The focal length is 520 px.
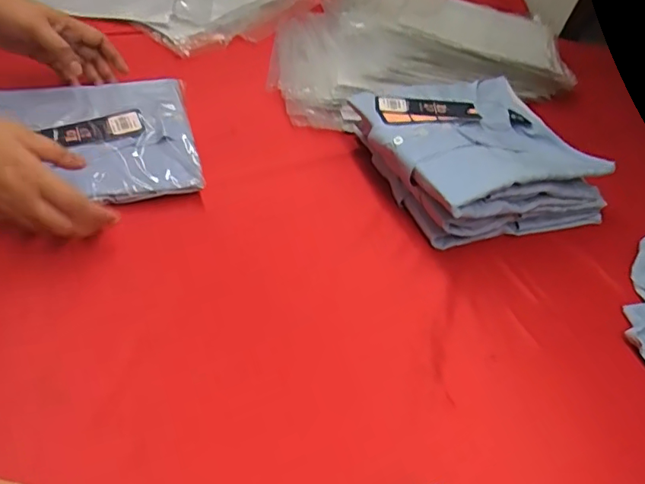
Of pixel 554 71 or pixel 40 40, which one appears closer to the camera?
pixel 40 40

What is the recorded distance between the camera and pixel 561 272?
58.5cm

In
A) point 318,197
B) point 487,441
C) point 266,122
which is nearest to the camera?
point 487,441

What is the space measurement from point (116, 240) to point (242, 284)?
140mm

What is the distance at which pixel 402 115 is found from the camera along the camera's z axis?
1.981 ft

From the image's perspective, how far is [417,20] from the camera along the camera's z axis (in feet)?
2.918

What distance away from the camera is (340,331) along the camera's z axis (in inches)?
19.18

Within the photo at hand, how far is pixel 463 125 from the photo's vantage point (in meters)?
0.604

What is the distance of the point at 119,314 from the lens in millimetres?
489

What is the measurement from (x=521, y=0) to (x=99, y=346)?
3.631ft

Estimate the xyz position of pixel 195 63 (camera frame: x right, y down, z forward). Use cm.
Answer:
(-19.1, -26.9, 78.6)

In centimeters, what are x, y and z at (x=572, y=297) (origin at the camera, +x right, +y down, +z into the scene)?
(26.9, 5.9, 56.1)

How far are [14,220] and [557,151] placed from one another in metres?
0.591

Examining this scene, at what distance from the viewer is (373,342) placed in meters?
0.479

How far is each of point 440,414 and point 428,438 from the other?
0.023 metres

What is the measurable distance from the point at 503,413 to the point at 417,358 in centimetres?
8.9

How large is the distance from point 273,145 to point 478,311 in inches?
12.63

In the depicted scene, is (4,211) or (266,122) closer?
(4,211)

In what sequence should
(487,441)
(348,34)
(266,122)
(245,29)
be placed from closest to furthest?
1. (487,441)
2. (266,122)
3. (348,34)
4. (245,29)

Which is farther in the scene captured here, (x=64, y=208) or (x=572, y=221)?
(x=572, y=221)

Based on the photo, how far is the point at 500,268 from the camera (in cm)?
57.8

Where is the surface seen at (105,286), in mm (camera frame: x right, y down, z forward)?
(-211, 43, 505)

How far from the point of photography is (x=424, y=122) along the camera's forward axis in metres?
0.598
